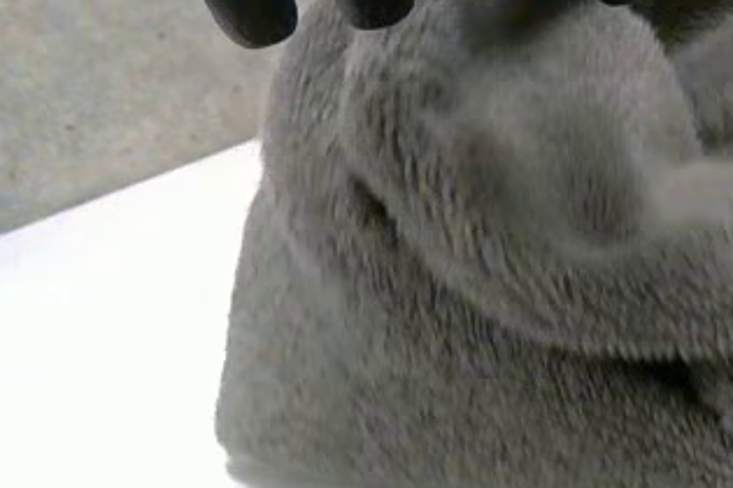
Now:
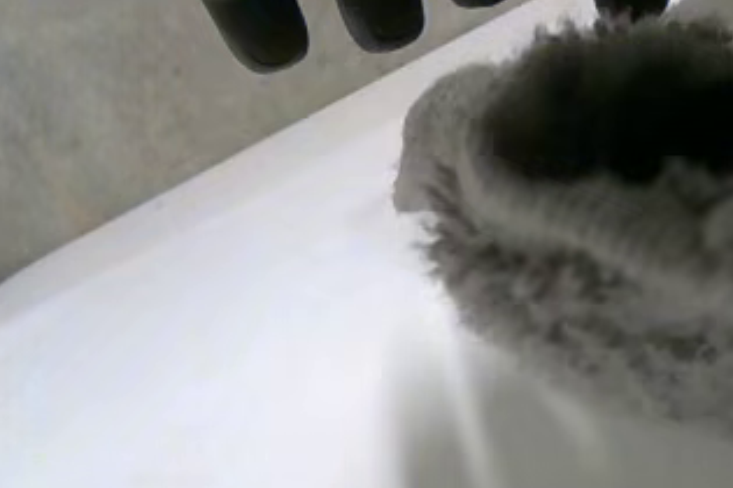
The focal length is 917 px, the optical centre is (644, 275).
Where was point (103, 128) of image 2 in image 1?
out of view
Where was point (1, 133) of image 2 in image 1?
out of view
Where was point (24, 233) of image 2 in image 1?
out of view
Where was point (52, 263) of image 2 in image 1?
out of view
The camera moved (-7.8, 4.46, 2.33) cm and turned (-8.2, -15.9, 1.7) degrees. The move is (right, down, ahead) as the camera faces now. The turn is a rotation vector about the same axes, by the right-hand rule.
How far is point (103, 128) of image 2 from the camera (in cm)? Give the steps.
In image 1: out of view, so can't triangulate
Depth by eye ≈ 62.3 cm
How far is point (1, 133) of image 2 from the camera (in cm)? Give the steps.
In image 1: out of view, so can't triangulate
Depth by eye ≈ 60.4 cm
